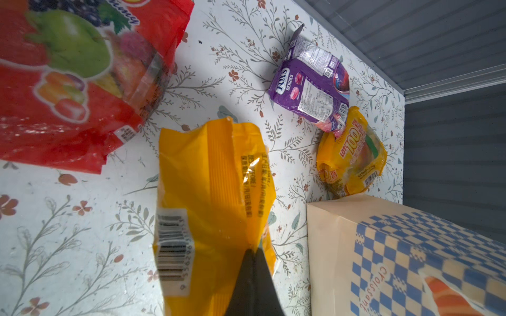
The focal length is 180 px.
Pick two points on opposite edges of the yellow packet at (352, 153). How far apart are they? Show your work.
True size ≈ 13.7 cm
Edges: (325, 182), (374, 132)
Apparent size = √((374 - 325)² + (182 - 132)²) = 70 px
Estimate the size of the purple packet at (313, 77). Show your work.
True size ≈ 12.9 cm
Edges: (283, 60), (348, 98)
Apparent size = √((348 - 283)² + (98 - 60)²) = 75 px
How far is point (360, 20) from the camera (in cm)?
39.3
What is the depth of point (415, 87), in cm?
62.5
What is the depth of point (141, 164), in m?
0.184
